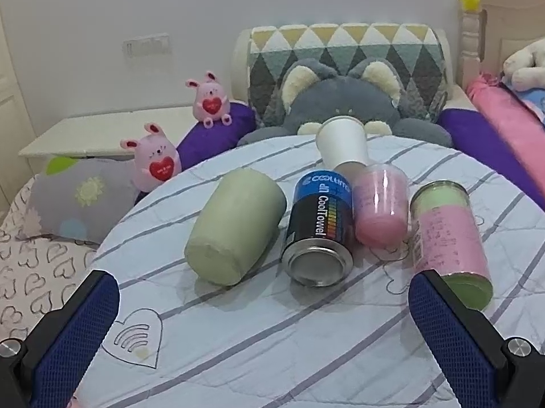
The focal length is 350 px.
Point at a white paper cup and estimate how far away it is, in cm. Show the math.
Position in the image: (344, 142)
Edge pixels: (321, 156), (366, 140)
Size in the image = sqrt((366 - 321)^2 + (156 - 140)^2) = 48 px
Physical size ≈ 6.1 cm
Depth = focal length * physical size / size in the image = 350 * 6.1 / 48 = 44.5 cm
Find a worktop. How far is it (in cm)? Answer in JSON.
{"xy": [326, 395], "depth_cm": 21.2}
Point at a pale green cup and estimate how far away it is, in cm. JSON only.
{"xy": [235, 233], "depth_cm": 30.7}
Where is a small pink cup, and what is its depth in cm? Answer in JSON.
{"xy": [381, 203], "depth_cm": 32.2}
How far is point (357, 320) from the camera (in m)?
0.267
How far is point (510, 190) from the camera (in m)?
0.372
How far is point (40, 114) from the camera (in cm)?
166.7
